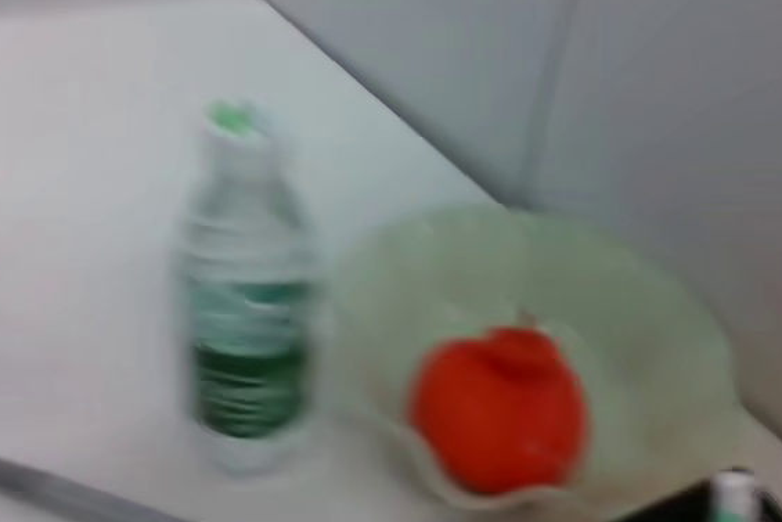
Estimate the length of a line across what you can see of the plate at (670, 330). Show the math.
Actual size ≈ 21.0 cm
Edges: (338, 316), (739, 423)
Size in the image = √((739 − 338)² + (423 − 316)²) = 415 px
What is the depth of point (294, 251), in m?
0.349
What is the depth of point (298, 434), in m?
0.408
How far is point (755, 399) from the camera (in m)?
0.498
